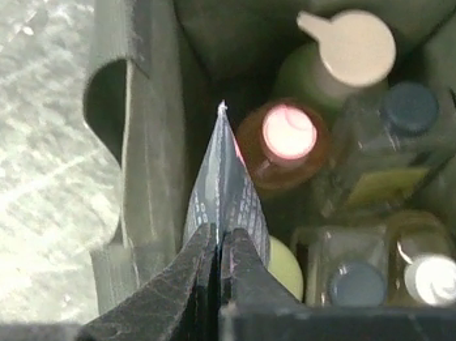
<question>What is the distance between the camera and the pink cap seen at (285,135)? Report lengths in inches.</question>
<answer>12 in.</answer>
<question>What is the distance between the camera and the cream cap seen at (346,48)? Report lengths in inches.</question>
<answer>13 in.</answer>
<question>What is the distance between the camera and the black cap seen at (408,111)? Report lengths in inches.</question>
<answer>13 in.</answer>
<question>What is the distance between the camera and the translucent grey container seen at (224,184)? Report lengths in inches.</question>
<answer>6 in.</answer>
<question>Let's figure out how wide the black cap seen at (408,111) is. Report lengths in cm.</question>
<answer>3 cm.</answer>
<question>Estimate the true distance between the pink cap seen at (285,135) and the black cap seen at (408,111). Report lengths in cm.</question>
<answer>9 cm.</answer>
